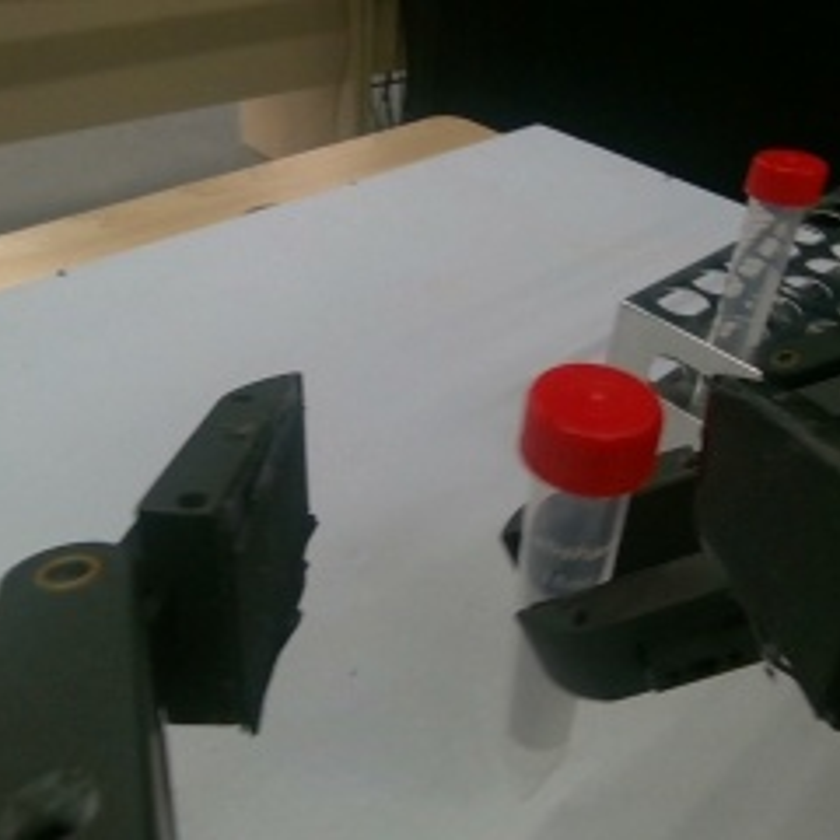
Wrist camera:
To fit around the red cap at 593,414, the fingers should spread 19 millimeters.
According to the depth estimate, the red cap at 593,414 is 109 millimeters from the camera.
